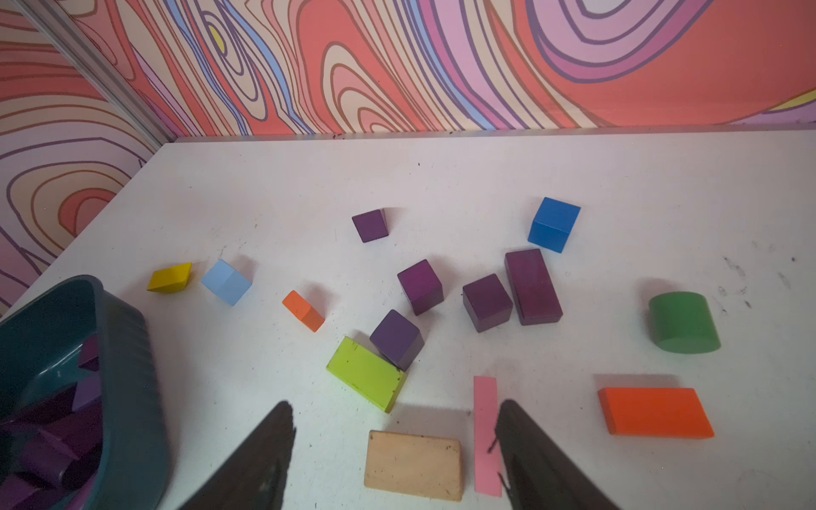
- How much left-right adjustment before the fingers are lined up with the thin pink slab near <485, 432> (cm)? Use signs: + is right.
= +5.8
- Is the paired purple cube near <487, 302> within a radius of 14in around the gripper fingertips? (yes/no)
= yes
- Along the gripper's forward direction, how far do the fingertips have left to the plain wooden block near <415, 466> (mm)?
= 42
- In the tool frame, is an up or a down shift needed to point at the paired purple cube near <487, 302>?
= down
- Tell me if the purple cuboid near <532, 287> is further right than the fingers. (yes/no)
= yes
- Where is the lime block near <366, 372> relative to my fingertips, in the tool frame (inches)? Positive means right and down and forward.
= [-0.9, +3.7, +4.1]
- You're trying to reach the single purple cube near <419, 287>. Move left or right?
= right
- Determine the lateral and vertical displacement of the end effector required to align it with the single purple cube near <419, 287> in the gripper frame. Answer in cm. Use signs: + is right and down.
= [+2.0, +4.6]
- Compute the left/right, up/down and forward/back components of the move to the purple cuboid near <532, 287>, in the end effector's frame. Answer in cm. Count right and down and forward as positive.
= [+11.3, +4.1, +13.9]
